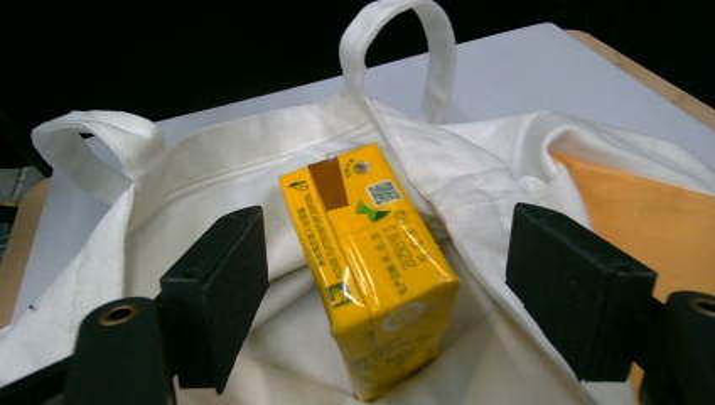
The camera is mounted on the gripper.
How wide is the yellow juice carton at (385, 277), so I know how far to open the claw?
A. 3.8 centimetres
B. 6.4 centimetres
A

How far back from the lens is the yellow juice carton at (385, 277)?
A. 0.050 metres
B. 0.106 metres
B

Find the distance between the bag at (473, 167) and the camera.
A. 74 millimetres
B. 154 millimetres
B

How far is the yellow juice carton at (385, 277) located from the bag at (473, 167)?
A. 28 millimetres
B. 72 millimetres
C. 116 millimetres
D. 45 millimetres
B

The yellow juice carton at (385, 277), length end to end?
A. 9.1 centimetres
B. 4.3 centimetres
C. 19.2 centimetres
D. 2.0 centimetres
A

